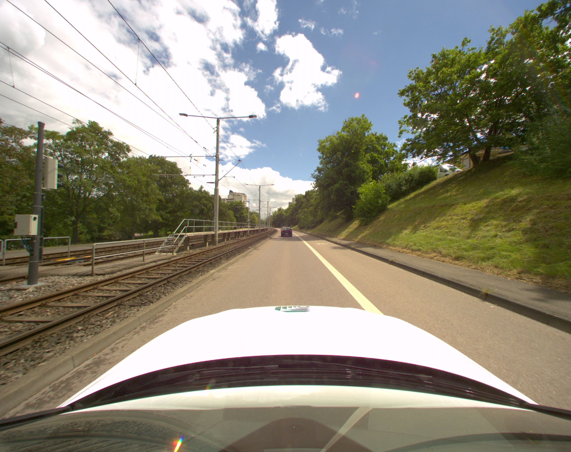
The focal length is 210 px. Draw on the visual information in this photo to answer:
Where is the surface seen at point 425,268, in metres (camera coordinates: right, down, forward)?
(4.19, 1.33, 6.59)

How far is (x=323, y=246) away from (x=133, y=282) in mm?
11997

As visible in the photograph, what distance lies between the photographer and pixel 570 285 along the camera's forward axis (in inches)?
169

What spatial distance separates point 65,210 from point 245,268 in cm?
2168

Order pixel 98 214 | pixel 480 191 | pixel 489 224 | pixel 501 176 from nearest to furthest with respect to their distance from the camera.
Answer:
1. pixel 489 224
2. pixel 480 191
3. pixel 501 176
4. pixel 98 214

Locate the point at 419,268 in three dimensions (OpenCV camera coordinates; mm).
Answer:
(4027, 1331, 6626)

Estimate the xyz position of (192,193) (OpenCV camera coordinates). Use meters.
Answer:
(-19.51, -6.11, 42.98)

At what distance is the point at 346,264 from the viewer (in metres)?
8.34

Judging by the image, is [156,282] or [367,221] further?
[367,221]

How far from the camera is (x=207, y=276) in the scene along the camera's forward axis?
608cm

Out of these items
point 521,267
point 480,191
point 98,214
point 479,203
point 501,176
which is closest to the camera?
point 521,267

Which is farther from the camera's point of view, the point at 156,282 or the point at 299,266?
the point at 299,266

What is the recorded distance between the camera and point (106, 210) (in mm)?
19960

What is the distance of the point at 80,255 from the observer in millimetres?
11090

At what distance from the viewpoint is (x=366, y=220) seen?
2082 centimetres

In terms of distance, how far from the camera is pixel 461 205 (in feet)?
35.2

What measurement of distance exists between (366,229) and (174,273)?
16470 mm

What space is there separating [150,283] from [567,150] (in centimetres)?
1521

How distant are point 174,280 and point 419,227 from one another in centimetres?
1217

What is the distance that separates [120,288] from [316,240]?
18530mm

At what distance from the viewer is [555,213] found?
6.37m

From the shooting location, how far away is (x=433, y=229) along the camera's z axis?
10638mm
